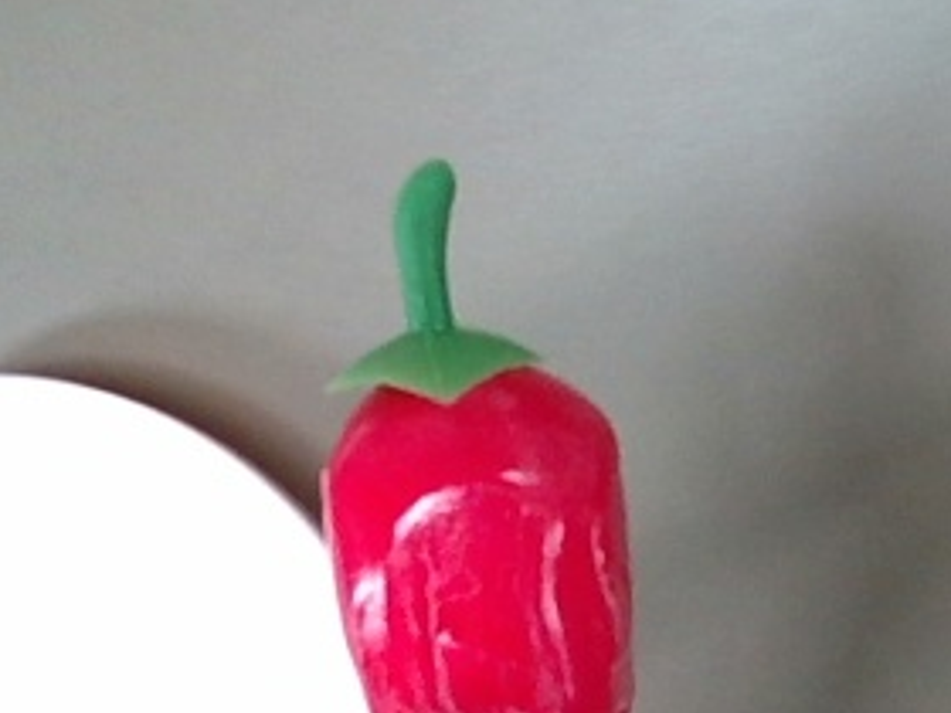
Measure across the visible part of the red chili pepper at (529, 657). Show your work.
True size ≈ 2.6 cm
Edges: (364, 676), (627, 647)
Apparent size = √((627 - 364)² + (676 - 647)²) = 265 px
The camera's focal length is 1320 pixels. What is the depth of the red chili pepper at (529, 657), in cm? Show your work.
Depth = focal length × true size / apparent size = 1320 × 2.6 / 265 = 13.0 cm
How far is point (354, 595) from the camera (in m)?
0.13
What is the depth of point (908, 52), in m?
0.29
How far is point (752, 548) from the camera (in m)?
0.32
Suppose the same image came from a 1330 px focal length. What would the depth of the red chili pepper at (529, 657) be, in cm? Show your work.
Depth = focal length × true size / apparent size = 1330 × 2.6 / 265 = 13.0 cm
